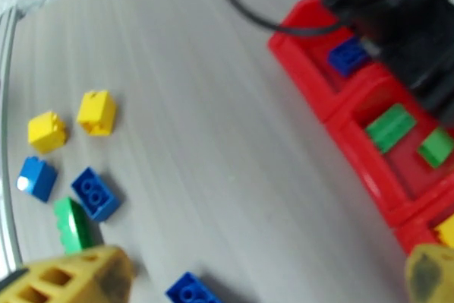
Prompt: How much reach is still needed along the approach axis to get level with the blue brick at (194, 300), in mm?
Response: 65 mm.

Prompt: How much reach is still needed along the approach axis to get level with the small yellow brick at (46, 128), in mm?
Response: 187 mm.

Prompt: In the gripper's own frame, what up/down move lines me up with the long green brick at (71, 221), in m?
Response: 0.114 m down.

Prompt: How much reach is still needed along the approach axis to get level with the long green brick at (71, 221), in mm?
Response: 106 mm.

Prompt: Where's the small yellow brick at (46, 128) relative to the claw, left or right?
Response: Left.

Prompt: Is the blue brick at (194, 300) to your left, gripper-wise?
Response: Yes.

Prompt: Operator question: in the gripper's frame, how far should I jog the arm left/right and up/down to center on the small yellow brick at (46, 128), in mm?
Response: 256 mm to the left and 62 mm down.

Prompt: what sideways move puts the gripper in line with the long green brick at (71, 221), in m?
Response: 0.190 m to the left.

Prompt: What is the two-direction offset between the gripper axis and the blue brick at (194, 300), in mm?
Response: 66 mm to the left and 150 mm down.

